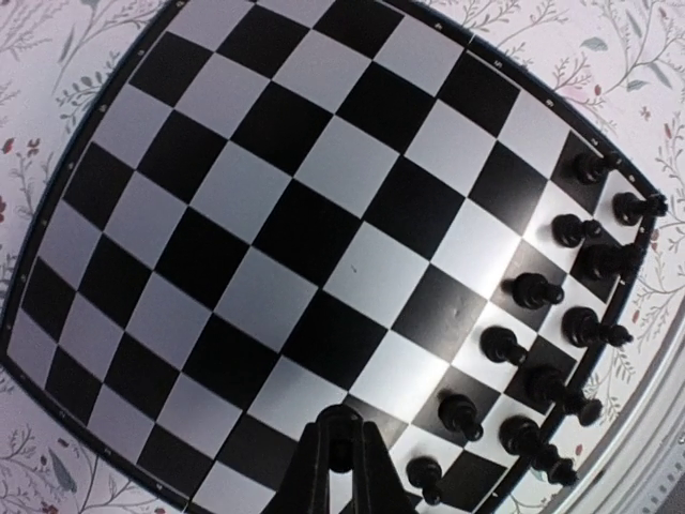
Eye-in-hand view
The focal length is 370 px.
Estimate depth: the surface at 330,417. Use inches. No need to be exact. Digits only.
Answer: 4
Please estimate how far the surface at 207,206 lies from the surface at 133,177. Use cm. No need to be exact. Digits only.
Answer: 4
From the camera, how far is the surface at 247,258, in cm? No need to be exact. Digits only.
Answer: 14
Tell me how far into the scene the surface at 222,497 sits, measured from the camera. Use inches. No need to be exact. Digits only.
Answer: 6
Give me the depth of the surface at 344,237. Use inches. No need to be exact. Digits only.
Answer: 6
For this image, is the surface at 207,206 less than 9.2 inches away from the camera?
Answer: Yes.
